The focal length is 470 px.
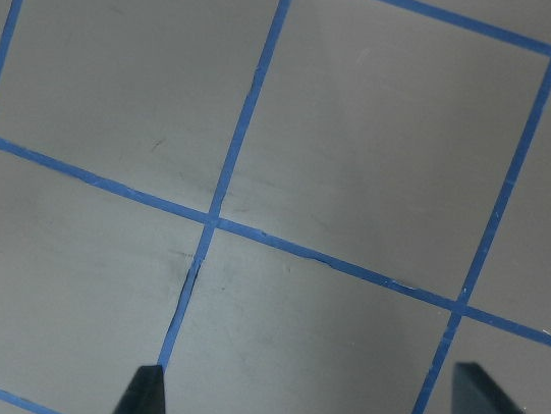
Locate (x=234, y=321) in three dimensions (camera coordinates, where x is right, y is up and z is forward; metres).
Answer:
(-0.039, -0.109, 0.447)

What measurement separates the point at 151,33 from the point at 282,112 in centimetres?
14.2

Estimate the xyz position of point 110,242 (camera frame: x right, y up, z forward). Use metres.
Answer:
(-0.158, -0.034, 0.449)

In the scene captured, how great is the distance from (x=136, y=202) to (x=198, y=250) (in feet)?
0.241

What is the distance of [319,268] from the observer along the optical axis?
43.9cm

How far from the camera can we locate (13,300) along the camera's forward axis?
459 mm

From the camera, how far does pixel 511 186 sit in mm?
423

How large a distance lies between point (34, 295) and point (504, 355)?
44.8cm

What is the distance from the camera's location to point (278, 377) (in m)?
0.448

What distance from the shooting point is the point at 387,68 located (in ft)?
1.386

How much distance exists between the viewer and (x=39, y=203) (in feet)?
1.480

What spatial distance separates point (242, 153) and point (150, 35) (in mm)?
138

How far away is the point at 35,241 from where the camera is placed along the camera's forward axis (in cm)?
45.4

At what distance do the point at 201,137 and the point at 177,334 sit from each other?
0.621ft

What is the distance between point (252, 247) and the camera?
1.447 feet

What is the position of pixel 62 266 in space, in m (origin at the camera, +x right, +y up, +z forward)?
(-0.206, -0.058, 0.454)

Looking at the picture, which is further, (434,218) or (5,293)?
(5,293)

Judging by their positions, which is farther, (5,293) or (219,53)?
(5,293)

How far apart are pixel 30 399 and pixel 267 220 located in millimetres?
297

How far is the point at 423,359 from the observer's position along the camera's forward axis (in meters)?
0.438

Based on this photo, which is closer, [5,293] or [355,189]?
[355,189]
